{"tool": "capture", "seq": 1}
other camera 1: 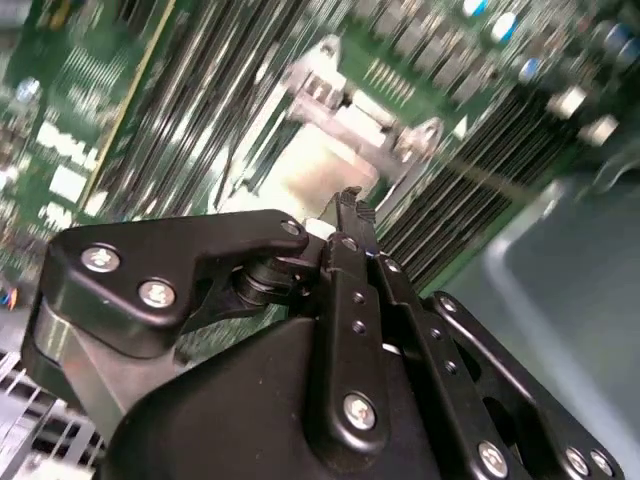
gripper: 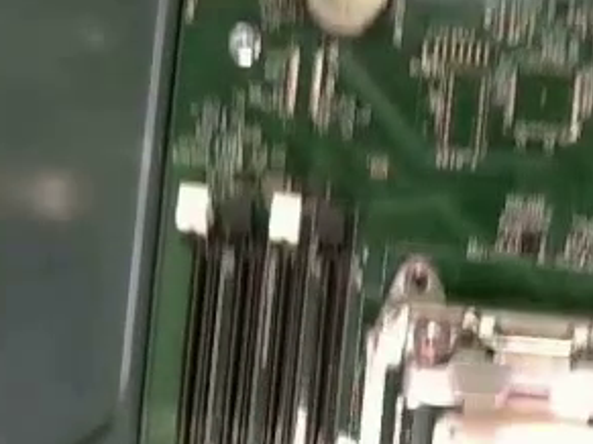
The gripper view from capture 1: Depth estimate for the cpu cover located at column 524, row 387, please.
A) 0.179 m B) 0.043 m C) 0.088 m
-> A
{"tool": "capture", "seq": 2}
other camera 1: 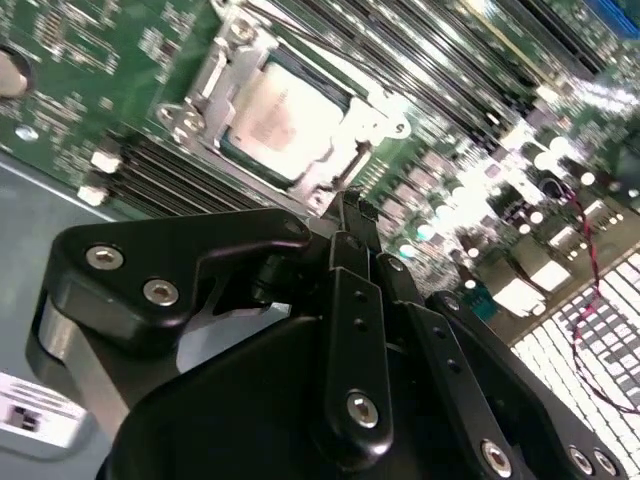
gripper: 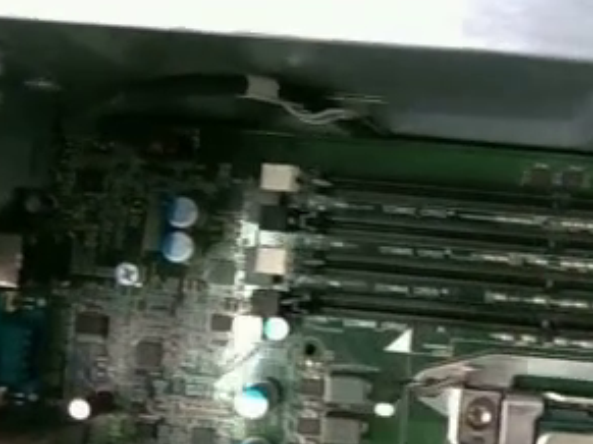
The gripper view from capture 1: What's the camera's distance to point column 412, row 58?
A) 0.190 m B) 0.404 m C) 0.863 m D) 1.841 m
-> A
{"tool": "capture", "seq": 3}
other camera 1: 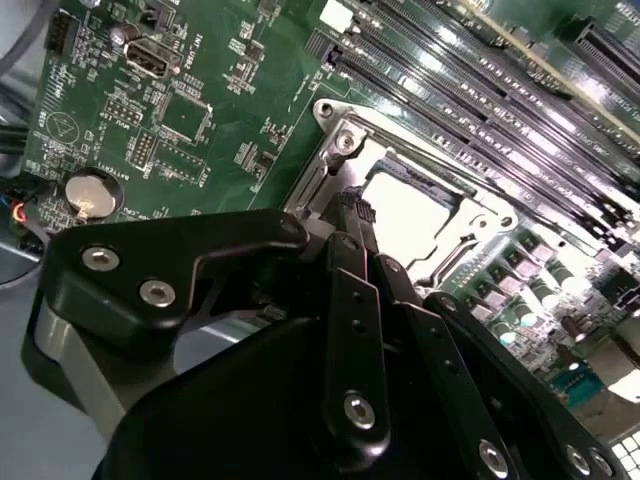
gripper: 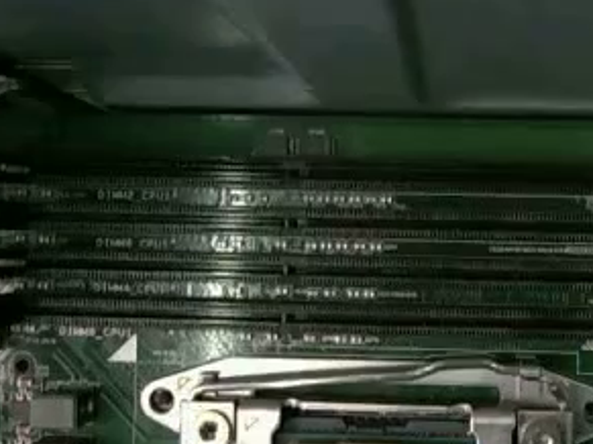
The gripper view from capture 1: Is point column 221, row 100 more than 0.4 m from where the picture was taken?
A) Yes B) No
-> B
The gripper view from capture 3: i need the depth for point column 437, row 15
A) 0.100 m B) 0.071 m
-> A
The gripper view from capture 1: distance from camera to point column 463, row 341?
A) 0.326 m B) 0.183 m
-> B
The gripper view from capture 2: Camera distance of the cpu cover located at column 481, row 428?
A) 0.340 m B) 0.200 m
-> B
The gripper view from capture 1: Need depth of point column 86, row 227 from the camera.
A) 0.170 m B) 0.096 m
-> A
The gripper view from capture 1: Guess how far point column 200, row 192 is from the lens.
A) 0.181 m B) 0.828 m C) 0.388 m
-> A
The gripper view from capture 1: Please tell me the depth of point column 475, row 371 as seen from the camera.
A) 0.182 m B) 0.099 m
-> A
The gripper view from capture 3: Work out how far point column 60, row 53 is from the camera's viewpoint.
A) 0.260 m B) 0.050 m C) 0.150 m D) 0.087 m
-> C
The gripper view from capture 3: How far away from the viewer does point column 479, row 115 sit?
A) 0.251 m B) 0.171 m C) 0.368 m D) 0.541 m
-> B
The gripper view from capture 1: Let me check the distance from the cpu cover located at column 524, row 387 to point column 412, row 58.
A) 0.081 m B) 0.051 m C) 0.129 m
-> A
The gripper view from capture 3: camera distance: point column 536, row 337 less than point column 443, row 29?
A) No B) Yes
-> A
